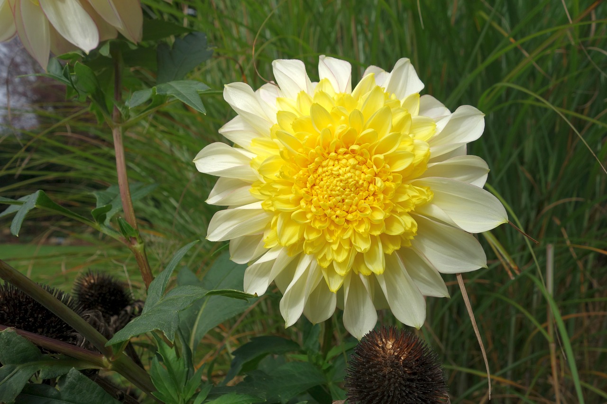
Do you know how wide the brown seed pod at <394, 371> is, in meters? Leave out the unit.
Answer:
0.031
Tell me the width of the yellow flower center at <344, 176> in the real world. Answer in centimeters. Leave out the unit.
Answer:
6.7
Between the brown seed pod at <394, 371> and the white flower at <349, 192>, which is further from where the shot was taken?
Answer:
white flower
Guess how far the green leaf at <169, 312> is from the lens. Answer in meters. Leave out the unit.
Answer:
0.189
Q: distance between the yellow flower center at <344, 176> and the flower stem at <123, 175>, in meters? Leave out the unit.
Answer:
0.092
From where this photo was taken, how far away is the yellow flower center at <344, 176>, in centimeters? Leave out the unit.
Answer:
23.1
